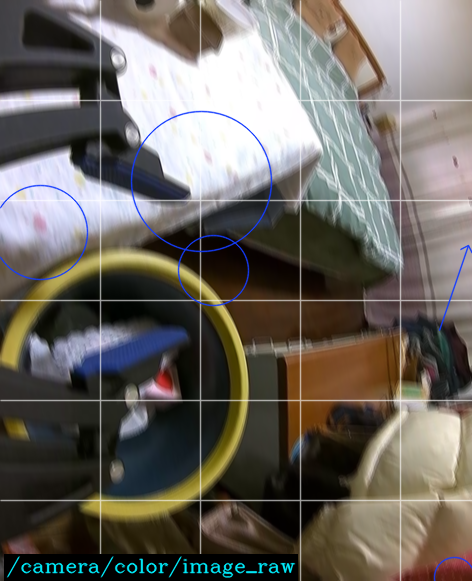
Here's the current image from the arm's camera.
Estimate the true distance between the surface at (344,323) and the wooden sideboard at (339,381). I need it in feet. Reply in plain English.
Roughly 5.5 ft in a straight line.
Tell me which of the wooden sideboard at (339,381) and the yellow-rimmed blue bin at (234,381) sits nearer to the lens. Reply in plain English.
The yellow-rimmed blue bin, I think.
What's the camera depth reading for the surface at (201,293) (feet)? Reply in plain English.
0.8 ft from the camera.
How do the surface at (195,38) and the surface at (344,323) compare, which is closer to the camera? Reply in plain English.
the surface at (195,38)
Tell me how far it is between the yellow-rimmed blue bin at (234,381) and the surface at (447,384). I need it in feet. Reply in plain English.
Around 6.6 ft.
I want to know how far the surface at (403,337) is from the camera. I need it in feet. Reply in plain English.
Roughly 5.1 ft.
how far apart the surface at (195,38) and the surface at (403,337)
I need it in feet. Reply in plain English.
~6.2 ft
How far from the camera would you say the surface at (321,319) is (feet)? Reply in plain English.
Looks like 6.5 ft.
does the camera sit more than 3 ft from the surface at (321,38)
Yes.
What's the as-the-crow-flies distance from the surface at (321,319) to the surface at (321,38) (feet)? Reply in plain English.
Just about 7.8 ft.
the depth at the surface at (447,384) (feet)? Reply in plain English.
4.7 ft, roughly.
